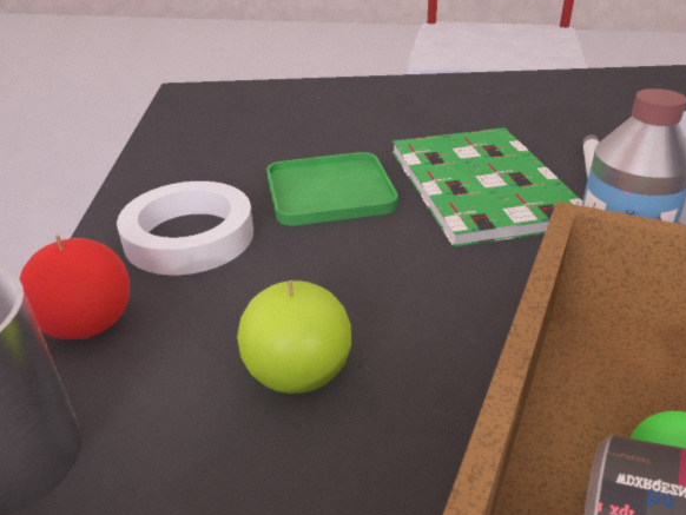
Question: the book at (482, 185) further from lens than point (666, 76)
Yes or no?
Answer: no

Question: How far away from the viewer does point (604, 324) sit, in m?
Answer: 0.421 m

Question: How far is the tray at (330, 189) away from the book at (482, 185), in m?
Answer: 0.139 m

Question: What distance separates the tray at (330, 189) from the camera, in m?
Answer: 0.584 m

